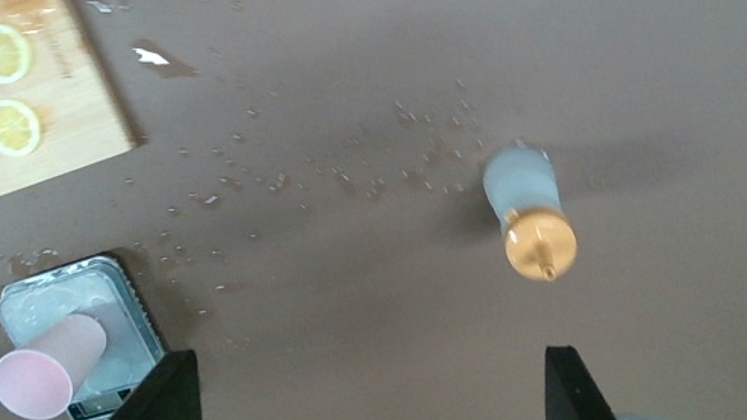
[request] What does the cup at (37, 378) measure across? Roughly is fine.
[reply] 3 inches
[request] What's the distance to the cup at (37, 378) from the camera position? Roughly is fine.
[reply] 21 inches
